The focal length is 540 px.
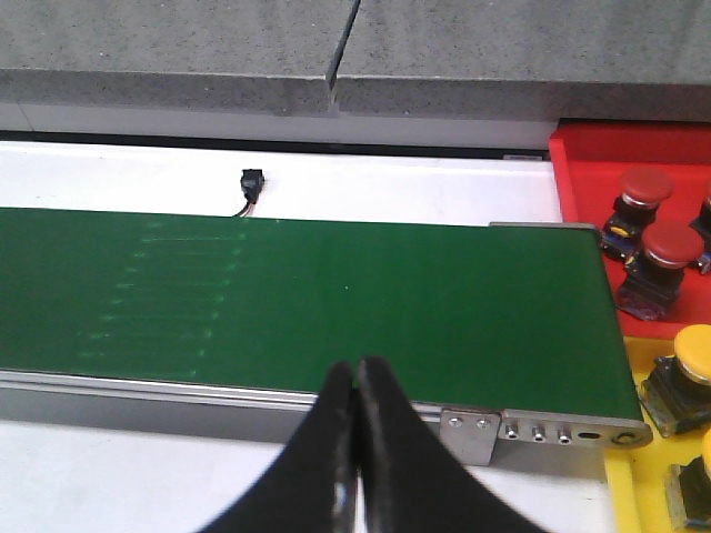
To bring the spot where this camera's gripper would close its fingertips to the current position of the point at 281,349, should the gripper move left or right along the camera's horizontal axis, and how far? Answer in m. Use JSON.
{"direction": "left", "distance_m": 0.050}

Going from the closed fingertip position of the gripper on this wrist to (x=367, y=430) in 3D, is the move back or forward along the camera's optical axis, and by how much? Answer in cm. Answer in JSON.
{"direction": "back", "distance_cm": 3.0}

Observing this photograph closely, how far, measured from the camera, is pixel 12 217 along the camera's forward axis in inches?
17.46

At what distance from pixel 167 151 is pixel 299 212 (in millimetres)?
191

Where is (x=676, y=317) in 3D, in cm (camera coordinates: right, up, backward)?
(24.0, -4.7, -41.7)

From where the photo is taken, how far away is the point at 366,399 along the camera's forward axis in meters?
0.09

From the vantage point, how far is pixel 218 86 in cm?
54.1

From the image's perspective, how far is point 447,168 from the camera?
0.56 meters

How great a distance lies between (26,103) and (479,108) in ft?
1.61

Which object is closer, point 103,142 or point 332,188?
point 332,188

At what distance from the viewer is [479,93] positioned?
0.51 meters

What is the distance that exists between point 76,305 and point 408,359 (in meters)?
0.23

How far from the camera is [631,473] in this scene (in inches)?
12.72

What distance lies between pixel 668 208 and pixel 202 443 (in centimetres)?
44.2

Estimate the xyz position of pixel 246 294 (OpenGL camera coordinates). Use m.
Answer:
(-0.078, -0.028, -0.375)

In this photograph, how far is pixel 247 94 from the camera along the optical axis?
1.779 feet

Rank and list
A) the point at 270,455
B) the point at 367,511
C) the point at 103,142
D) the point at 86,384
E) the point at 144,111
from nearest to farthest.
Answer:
the point at 367,511, the point at 86,384, the point at 270,455, the point at 144,111, the point at 103,142

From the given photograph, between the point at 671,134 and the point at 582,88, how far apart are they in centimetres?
10.4

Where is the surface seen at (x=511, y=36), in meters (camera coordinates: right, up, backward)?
(0.152, 0.218, -0.547)

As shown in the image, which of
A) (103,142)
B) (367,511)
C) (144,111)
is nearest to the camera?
(367,511)

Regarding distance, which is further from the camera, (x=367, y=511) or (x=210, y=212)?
(x=210, y=212)

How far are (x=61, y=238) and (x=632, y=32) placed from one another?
0.55 metres

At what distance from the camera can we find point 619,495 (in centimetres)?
31.6

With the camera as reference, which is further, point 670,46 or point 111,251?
point 670,46

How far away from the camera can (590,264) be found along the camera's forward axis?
37.3cm

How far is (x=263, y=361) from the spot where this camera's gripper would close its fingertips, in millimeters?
232

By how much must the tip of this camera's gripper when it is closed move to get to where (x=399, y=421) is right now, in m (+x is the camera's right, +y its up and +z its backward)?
(0.006, 0.005, 0.030)
